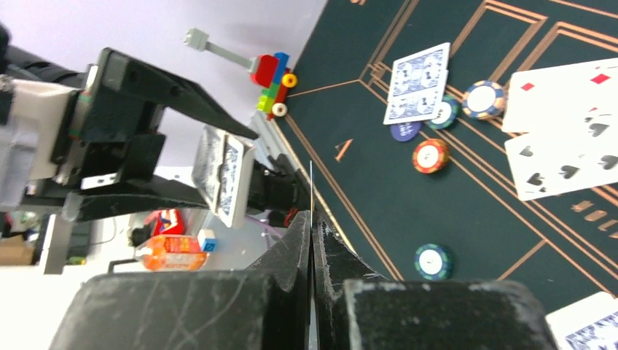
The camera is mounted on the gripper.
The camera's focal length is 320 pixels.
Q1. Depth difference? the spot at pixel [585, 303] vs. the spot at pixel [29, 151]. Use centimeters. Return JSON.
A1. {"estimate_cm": 10.1}

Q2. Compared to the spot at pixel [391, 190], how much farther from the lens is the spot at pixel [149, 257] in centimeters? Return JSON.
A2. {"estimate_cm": 37.3}

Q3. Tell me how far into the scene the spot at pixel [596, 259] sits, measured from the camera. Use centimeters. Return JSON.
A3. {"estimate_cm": 25.5}

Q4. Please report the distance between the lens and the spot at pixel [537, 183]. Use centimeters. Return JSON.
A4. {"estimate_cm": 29.6}

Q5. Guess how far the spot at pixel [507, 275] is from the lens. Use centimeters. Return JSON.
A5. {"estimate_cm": 30.3}

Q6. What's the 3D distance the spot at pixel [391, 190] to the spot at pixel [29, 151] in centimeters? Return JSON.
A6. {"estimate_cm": 37.0}

